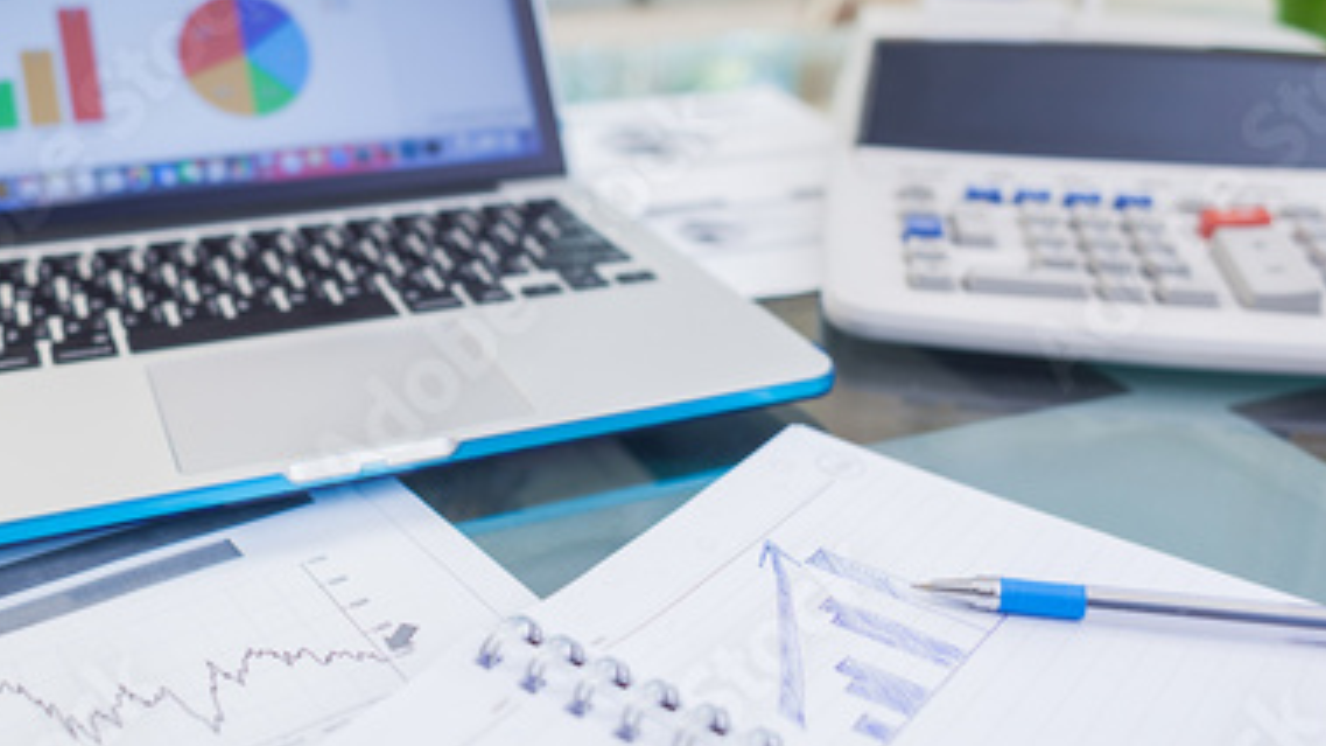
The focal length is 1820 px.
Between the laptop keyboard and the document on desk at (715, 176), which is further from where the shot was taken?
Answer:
The document on desk.
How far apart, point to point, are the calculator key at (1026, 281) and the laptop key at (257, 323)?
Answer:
24.4 centimetres.
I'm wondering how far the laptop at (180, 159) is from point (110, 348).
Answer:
11.5 centimetres.
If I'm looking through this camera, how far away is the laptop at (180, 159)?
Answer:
63.9 centimetres.
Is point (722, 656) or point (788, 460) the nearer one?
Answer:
Point (722, 656).
